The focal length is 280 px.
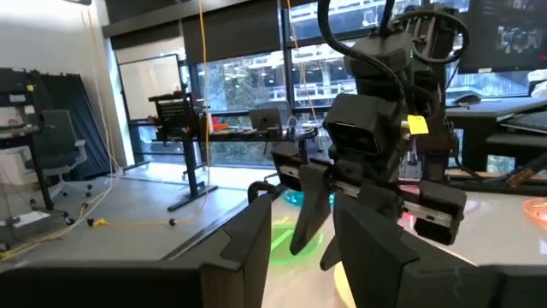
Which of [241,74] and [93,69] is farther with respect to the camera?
[93,69]

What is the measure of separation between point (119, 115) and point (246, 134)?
2.80m

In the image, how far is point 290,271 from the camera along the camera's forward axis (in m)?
0.41

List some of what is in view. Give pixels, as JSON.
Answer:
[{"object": "yellow tag", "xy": [418, 125]}]

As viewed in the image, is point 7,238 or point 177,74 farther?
point 177,74

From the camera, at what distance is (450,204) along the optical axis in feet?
0.68

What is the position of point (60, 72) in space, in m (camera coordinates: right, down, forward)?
(-2.897, -1.135, 3.673)

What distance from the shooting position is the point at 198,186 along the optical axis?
10.759 ft

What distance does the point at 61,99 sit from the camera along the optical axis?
11.845 ft

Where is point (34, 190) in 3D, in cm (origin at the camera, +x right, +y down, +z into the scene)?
(-291.1, 40.3, 329.9)

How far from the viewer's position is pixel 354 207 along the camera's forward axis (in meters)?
0.09

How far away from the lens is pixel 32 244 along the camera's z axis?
2298 mm

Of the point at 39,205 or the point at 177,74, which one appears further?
the point at 177,74

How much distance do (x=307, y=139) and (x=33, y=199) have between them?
10.288 feet

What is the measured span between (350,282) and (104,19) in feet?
16.73

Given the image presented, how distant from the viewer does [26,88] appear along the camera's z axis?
2.25m

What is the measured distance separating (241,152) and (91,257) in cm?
207.8

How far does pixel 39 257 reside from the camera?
2108 millimetres
